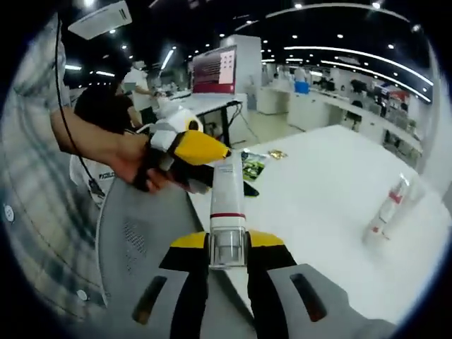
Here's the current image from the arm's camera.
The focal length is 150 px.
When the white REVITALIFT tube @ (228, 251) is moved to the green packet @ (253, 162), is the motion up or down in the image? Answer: up
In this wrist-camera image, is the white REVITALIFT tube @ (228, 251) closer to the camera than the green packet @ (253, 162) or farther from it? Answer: closer
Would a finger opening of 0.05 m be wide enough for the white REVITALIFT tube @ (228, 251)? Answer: Yes
